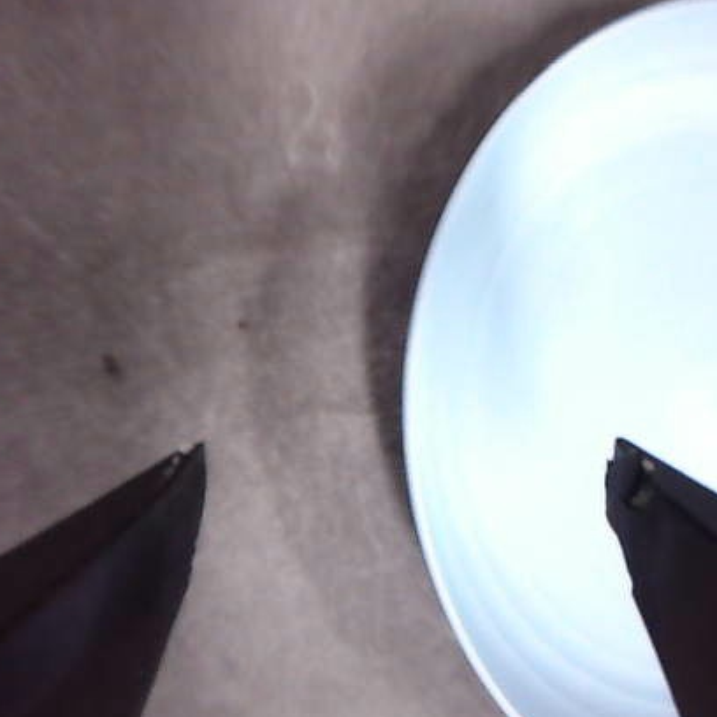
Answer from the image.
the plate at (677, 324) side relative to gripper (left/right): Right
the plate at (677, 324) offset from the gripper tips along pointing direction: 0.083 m
